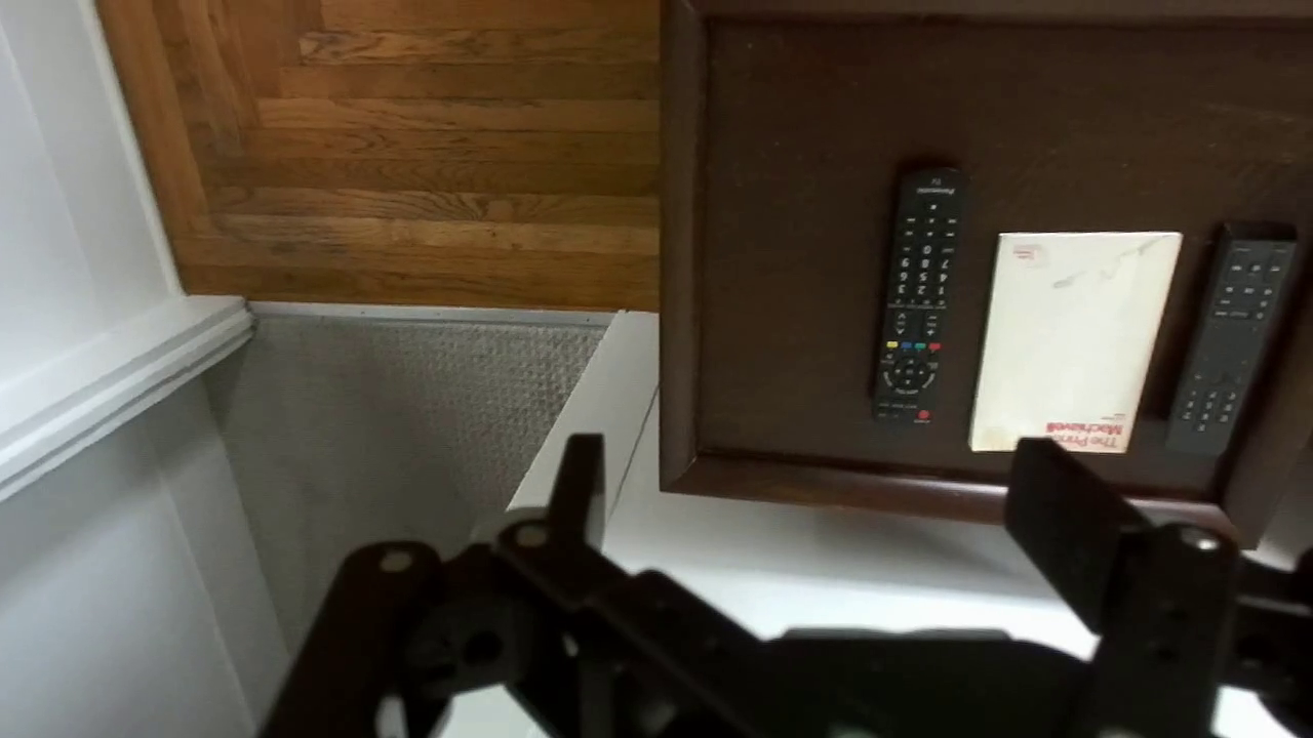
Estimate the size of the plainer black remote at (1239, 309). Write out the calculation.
Actual size ≈ 17.7 cm
Opposite edges: (1199, 452), (1264, 223)
Size in pixels = √((1264 - 1199)² + (452 - 223)²) = 238 px
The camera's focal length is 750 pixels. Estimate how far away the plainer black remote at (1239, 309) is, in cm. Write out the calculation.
Distance = focal length · actual size / size in pixels = 750 · 17.7 / 238 = 55.8 cm
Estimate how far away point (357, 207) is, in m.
1.436
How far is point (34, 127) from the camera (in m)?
1.258
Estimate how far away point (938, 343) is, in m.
0.588
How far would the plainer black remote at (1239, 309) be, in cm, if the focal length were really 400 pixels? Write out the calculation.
Distance = focal length · actual size / size in pixels = 400 · 17.7 / 238 = 29.7 cm
